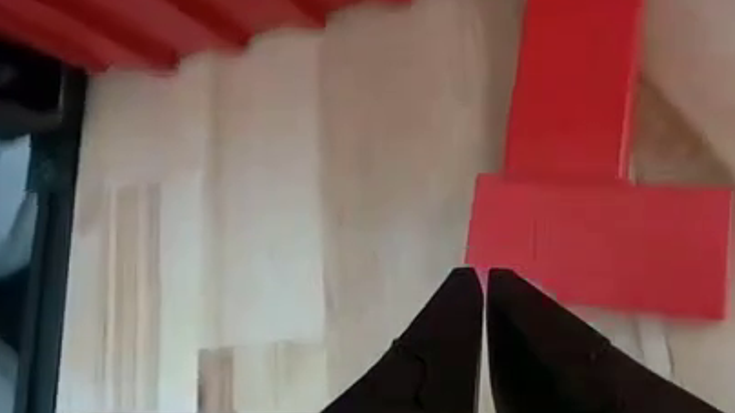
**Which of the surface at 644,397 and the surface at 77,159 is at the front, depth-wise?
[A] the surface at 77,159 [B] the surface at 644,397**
[B] the surface at 644,397

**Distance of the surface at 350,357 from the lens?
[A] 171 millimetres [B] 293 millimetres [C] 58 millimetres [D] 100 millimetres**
[A] 171 millimetres

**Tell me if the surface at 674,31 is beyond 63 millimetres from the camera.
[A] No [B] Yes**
[B] Yes

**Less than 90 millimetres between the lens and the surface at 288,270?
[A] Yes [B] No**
[B] No

